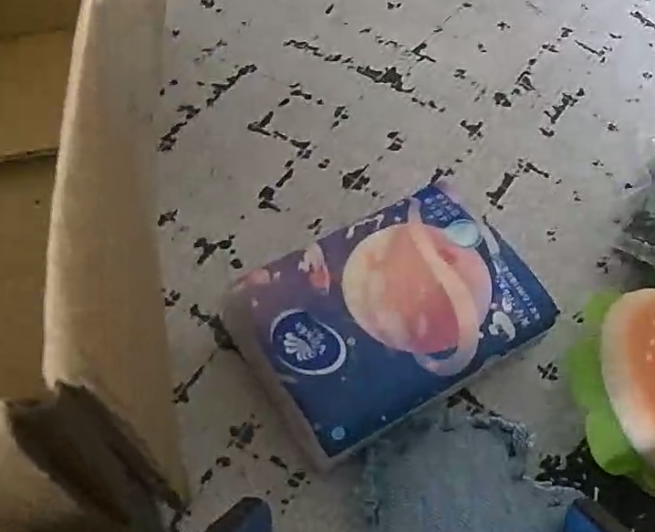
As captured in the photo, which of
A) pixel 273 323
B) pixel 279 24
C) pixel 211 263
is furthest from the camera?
pixel 279 24

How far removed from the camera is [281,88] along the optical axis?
0.227 metres

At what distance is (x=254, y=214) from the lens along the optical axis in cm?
20.0

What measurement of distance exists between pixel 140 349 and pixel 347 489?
0.227ft

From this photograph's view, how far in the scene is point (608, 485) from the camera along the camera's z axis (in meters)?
0.162

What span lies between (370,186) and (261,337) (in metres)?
0.071

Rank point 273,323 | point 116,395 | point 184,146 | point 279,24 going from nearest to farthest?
point 116,395 < point 273,323 < point 184,146 < point 279,24

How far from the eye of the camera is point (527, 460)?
6.31 inches

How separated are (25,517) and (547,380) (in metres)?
0.139

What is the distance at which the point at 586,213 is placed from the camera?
0.695ft

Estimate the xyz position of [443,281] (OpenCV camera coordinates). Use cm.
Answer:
(2.8, 0.4, 16.5)

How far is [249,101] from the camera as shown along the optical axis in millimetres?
223

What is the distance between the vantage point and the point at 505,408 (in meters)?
0.172

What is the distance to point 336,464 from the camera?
6.32 inches

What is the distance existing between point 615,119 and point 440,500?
16.6 cm

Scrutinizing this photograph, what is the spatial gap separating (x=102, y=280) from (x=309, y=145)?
129 millimetres

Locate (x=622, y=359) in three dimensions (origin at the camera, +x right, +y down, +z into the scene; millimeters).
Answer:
(72, 22, 155)

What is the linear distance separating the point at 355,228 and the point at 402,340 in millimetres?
33

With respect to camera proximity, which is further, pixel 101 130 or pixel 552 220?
pixel 552 220

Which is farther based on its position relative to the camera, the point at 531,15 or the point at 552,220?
the point at 531,15

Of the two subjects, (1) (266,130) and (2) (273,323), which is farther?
(1) (266,130)

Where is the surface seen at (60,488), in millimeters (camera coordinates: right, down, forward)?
(-35, 27, 79)

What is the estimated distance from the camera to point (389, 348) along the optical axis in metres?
0.156
